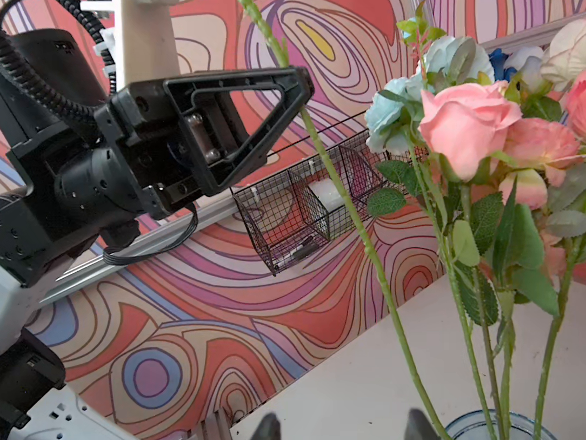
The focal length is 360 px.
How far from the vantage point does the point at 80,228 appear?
29.4cm

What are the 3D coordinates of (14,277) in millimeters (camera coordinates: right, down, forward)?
(-217, 43, 317)

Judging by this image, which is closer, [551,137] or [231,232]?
[551,137]

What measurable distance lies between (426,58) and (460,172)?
185 millimetres

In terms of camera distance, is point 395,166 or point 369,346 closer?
point 395,166

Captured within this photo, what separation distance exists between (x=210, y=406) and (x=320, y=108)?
630 mm

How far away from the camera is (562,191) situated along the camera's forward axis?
9.16 inches

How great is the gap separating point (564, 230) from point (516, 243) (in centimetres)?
4.5

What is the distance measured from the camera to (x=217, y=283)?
75.7 centimetres

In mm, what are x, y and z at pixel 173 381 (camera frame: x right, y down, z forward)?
(-231, 301, 756)

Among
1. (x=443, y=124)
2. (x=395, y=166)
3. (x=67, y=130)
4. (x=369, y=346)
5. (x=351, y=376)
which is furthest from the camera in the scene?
(x=369, y=346)

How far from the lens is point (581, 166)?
224 millimetres

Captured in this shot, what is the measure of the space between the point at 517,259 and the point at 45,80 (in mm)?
326

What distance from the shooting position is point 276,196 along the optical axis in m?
0.747

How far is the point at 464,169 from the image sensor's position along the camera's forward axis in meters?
0.217

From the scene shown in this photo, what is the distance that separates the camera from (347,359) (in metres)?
0.758

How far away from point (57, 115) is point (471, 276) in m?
0.293

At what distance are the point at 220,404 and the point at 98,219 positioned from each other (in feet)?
2.056

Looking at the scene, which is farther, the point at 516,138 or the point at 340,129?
the point at 340,129

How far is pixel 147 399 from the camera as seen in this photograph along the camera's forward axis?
0.744 metres

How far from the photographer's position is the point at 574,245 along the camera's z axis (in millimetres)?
238

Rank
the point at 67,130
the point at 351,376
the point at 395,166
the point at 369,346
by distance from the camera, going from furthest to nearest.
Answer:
the point at 369,346
the point at 351,376
the point at 395,166
the point at 67,130

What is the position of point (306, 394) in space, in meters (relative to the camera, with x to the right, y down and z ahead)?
(0.031, 0.326, 0.721)
